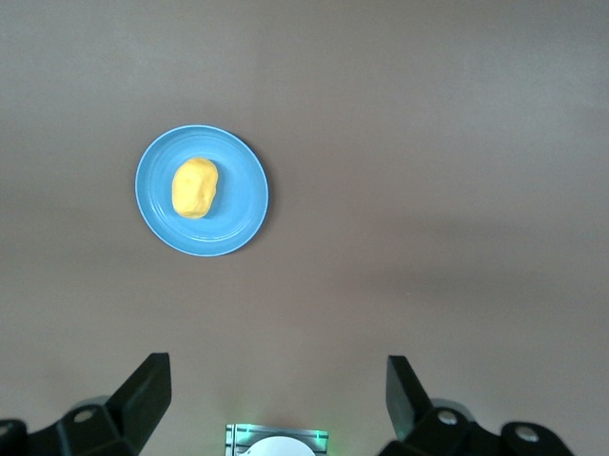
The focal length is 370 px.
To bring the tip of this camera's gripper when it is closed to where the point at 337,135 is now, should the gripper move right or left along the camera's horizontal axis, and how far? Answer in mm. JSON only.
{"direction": "right", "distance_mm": 56}

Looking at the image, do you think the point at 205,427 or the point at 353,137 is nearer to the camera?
the point at 353,137

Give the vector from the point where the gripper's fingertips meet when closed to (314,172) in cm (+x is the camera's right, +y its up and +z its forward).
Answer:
(2.2, 14.7, 40.0)

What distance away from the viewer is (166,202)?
1.872ft

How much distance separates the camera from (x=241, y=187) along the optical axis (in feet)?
1.851

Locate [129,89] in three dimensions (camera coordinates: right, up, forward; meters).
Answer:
(-0.259, 0.205, 0.534)

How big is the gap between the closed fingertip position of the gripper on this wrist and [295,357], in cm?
51.7

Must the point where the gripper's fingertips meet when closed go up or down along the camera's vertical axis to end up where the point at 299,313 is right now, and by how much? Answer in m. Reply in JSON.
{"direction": "down", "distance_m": 0.083}

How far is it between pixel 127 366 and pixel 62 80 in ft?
1.590

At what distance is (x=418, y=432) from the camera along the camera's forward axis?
10.0cm

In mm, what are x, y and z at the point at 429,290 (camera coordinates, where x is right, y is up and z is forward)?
(205, -102, 615)

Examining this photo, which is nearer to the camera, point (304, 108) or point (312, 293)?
point (304, 108)

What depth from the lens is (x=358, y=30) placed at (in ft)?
1.674

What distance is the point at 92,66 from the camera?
526mm

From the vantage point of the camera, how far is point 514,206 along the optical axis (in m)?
0.576

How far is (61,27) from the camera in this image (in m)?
0.512

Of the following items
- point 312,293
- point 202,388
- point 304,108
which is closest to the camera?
point 304,108

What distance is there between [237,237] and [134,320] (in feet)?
0.813

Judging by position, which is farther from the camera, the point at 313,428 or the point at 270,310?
the point at 313,428

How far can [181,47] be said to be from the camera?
1.700 ft

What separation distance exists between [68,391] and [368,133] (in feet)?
2.321

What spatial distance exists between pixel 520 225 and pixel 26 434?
641 millimetres

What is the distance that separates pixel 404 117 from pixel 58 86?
51.0 cm

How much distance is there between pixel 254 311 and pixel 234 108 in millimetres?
329

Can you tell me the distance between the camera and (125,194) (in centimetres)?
57.6

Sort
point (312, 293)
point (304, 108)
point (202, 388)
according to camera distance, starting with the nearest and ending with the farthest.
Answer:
1. point (304, 108)
2. point (312, 293)
3. point (202, 388)

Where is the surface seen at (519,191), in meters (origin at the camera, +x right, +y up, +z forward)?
(0.330, 0.059, 0.569)
